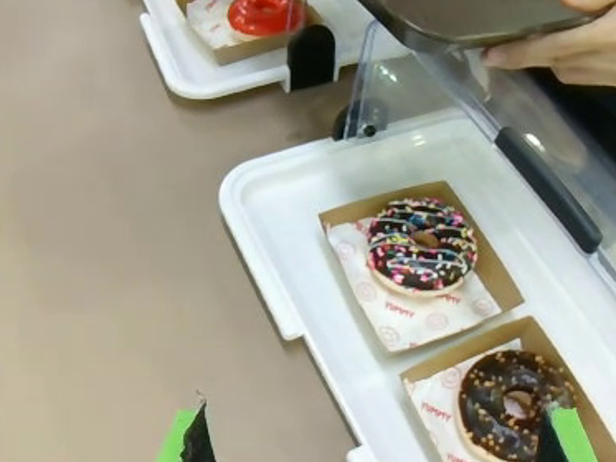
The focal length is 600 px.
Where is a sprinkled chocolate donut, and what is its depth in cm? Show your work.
Pixel: (421, 240)
Edge pixels: (369, 246), (476, 246)
Span in pixels = 476 - 369 = 107 px
Real span ≈ 9.1 cm
Depth = focal length × real span / span in pixels = 600 × 9.1 / 107 = 51.0 cm
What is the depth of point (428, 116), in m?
0.60
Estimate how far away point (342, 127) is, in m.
0.55
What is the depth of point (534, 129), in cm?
37.5
